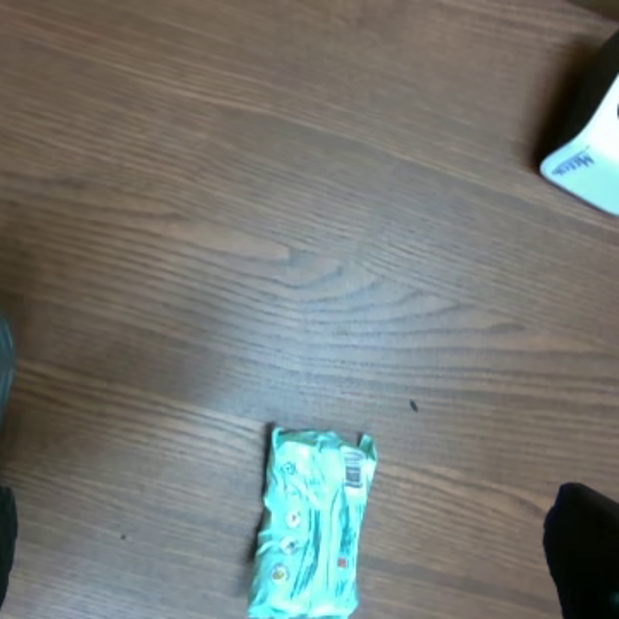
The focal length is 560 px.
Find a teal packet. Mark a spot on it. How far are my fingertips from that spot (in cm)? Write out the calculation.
Where the fingertips would meet: at (269, 508), depth: about 9.5 cm
Teal packet: at (318, 466), depth: about 37.1 cm
Forward = object depth - fingertip depth = 37.1 - 9.5 = 27.6 cm
Right of the fingertips: about 3.0 cm
Down from the fingertips: about 7.0 cm
Total distance = sqrt(forward^2 + right^2 + down^2) = sqrt(27.6^2 + 3.0^2 + 7.0^2) = 28.6 cm
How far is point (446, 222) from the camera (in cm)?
41.6
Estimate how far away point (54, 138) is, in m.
0.375
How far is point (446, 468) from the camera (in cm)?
41.0
